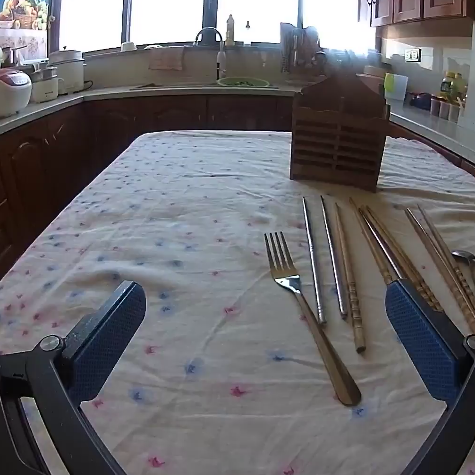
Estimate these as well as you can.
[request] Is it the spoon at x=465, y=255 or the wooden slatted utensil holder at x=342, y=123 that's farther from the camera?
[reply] the wooden slatted utensil holder
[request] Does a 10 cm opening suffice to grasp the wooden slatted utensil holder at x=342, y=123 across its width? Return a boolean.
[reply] false
